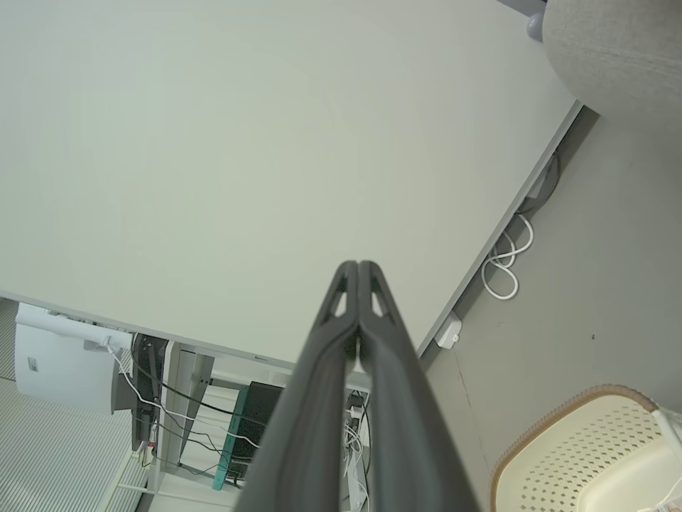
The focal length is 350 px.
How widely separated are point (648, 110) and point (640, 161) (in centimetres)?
42.0

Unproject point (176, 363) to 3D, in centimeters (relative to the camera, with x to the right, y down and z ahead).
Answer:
(-49.0, 31.8, 106.1)

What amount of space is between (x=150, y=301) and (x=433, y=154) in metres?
0.767

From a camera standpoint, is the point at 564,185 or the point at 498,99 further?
the point at 564,185

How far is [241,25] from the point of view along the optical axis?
577 millimetres

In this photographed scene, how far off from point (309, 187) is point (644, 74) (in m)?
0.582

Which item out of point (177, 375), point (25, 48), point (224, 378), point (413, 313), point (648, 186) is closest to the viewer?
point (648, 186)

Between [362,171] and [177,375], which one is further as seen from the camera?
[177,375]

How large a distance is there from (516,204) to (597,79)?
0.495 meters

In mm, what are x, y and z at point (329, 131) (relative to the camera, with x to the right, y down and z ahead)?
(-21, -240, 670)

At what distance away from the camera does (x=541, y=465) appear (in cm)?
46.3

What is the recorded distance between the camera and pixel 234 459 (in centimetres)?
181.0

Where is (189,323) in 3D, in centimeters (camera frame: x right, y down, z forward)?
(-39.8, 17.6, 93.6)

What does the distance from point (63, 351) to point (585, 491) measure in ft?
4.407

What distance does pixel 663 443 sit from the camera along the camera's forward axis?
0.380m

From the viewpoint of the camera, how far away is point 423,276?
854 mm

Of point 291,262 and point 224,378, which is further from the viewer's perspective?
point 224,378

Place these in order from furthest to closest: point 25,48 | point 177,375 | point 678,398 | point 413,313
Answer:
1. point 177,375
2. point 413,313
3. point 25,48
4. point 678,398

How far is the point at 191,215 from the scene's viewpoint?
2.508 ft

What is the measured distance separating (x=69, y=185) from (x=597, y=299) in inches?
40.58

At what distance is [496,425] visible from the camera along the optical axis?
71.7 centimetres

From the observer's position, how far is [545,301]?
2.217ft

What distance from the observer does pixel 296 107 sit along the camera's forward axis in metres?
0.648
